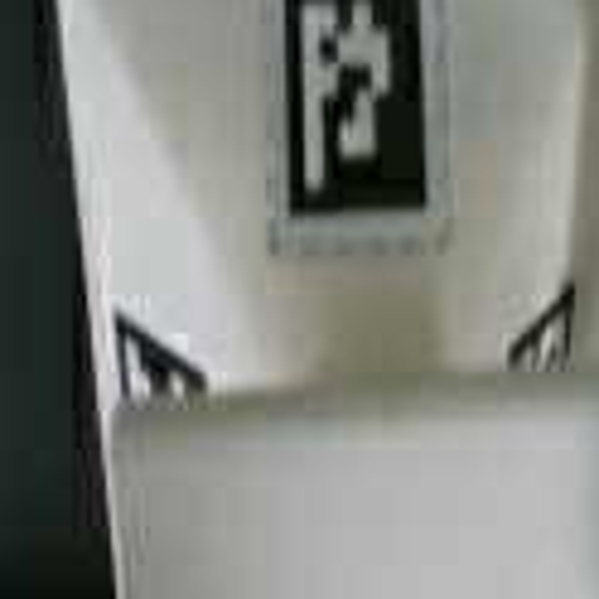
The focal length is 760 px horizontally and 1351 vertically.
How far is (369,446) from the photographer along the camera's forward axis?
2.90 inches

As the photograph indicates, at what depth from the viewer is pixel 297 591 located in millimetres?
77

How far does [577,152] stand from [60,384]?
92 millimetres

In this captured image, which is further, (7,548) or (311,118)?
(7,548)

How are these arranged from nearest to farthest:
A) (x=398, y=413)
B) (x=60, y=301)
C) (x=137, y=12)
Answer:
(x=398, y=413) < (x=137, y=12) < (x=60, y=301)

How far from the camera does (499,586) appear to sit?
7.8 centimetres

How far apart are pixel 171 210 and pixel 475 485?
0.057 meters

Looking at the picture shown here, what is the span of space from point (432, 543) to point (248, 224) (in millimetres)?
47

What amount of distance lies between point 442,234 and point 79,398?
0.069 metres

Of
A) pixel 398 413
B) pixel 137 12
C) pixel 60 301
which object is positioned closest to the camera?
pixel 398 413

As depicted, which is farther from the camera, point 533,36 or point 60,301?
point 60,301

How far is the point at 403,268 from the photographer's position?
0.367ft

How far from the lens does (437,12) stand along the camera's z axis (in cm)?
11.2

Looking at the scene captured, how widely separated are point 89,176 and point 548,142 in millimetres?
69

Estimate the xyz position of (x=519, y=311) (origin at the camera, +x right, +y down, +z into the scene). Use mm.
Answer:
(35, 1, 118)

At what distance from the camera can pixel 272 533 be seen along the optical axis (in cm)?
7.6

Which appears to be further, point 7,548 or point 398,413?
point 7,548

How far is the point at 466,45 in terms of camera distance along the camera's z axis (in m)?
0.112

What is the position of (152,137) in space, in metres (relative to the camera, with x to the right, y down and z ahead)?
(-0.021, -0.013, 0.113)

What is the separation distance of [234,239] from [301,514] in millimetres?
44

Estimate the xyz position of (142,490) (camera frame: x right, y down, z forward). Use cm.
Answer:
(-1.5, 1.0, 7.4)

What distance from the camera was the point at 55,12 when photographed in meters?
0.123

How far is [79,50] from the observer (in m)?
0.112
